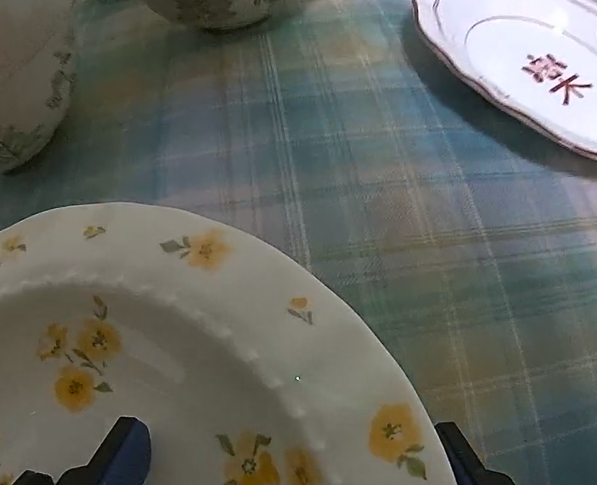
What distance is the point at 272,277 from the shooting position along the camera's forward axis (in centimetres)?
10.3

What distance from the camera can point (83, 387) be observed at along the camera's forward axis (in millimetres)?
118

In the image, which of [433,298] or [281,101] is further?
[281,101]

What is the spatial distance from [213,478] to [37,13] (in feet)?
0.810

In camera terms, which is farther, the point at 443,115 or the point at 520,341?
the point at 443,115

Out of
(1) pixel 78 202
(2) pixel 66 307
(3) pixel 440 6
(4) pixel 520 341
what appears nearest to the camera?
(2) pixel 66 307

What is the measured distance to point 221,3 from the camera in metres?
0.206

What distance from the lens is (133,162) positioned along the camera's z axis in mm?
204

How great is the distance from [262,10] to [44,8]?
121mm

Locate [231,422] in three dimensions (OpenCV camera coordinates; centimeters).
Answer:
(-1.7, 4.4, 10.2)

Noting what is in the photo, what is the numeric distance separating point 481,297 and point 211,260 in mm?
107

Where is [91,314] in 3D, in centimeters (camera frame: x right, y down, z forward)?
(-5.7, 1.8, 11.2)

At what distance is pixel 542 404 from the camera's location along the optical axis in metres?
0.137

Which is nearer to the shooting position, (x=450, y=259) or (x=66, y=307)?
(x=66, y=307)

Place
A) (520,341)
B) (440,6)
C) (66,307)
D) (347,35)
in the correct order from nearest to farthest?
(66,307), (520,341), (440,6), (347,35)

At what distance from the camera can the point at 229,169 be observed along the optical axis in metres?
0.196

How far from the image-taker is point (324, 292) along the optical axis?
0.328 ft

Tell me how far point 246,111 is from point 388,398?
0.167 m

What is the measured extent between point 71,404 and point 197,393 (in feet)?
0.154

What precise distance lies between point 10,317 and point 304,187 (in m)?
0.125

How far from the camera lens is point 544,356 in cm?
14.6

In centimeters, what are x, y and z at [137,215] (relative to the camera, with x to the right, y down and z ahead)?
(-4.3, -0.8, 11.5)

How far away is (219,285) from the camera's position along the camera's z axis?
103mm
